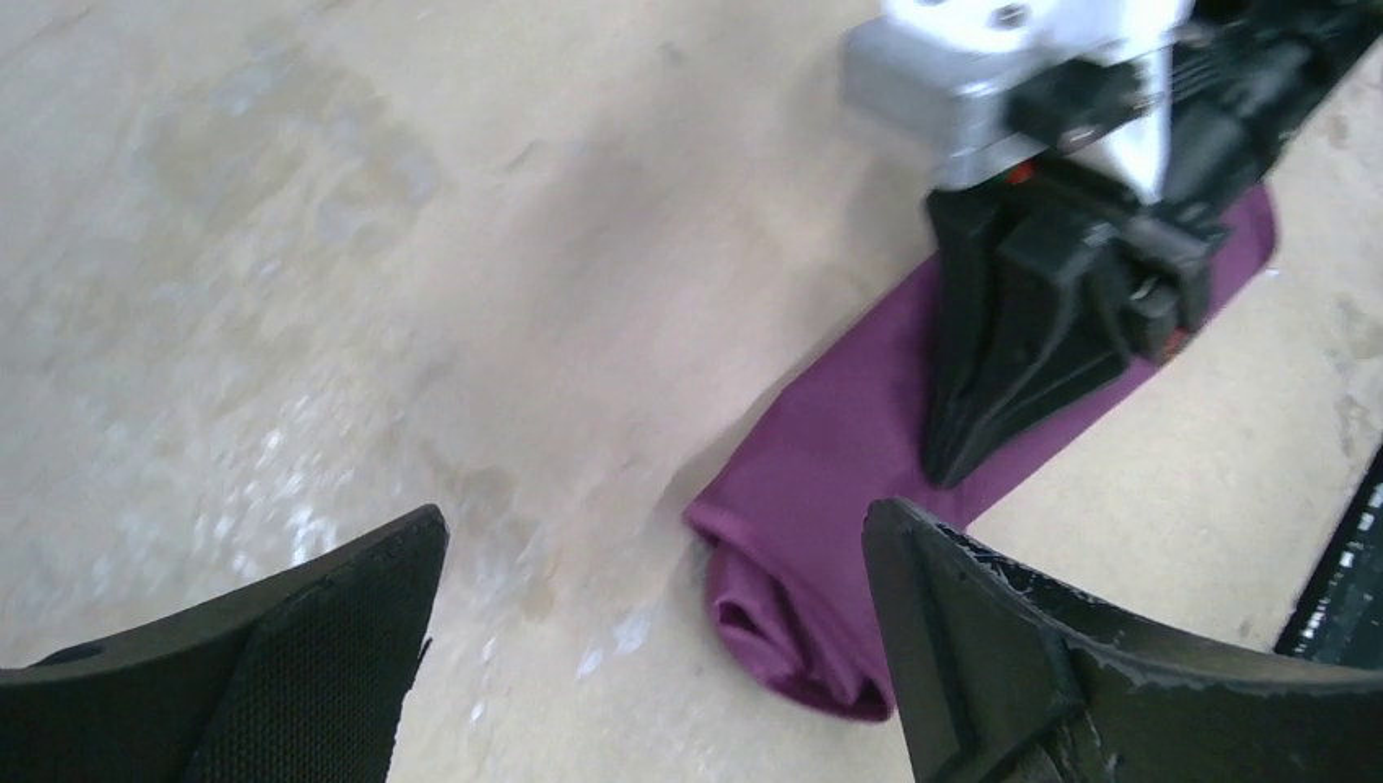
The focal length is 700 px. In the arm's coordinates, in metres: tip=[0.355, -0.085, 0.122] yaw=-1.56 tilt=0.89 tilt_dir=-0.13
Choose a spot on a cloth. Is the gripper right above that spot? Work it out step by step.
Cloth: pixel (822, 457)
Spot straight below the gripper: (626, 479)
Offset right in the image ≈ 0.069 m
Offset up in the image ≈ 0.008 m
Image right, in the arm's axes = (cos(yaw), sin(yaw)) = (cos(-1.56), sin(-1.56)) = (0.011, -1.000)
Image up, in the arm's axes = (-sin(yaw), cos(yaw)) = (1.000, 0.011)
Move = offset right × image right + offset up × image up = 0.069 × (0.011, -1.000) + 0.008 × (1.000, 0.011) = (0.009, -0.069) m
Target = tip + move = (0.355, -0.085) + (0.009, -0.069) = (0.364, -0.154) m
Length of the move = √(0.009² + (-0.069)²) = 0.070 m
Lined up (within 0.02 m)? 0.070 ≥ 0.02, so no
